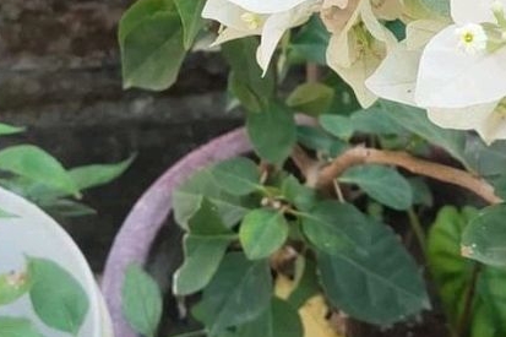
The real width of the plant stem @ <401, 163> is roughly 8 millimeters.
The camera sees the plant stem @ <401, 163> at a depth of 809 millimeters.
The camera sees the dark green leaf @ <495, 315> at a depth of 900 millimeters.
